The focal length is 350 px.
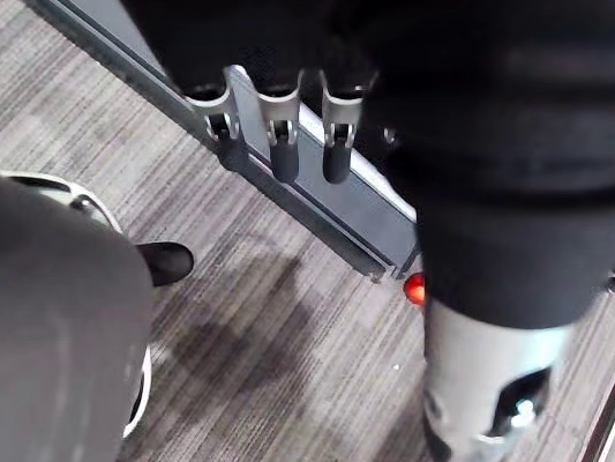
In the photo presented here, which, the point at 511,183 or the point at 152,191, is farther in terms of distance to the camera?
the point at 152,191

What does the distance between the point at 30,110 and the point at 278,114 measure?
556 millimetres

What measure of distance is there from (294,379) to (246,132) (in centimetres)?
38.2

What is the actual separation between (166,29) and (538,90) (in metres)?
0.07

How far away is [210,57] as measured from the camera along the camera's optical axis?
0.297ft

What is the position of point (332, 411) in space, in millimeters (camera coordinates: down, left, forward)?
(300, -42, 557)

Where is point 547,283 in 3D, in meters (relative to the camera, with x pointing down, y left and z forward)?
(0.011, -0.049, 0.069)

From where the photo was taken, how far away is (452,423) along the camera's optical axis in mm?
114

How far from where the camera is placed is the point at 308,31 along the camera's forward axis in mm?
77

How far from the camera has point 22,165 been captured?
0.52 metres

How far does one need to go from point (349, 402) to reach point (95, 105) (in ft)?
2.00

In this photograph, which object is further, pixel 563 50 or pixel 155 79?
pixel 155 79

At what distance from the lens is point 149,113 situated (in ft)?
1.86

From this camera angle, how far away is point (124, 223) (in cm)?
53.6

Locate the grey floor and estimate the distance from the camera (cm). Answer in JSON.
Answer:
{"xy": [290, 354], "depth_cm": 55.7}

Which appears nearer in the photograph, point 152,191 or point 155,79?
point 155,79

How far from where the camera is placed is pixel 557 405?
0.64 m

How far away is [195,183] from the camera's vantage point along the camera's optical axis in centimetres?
56.5
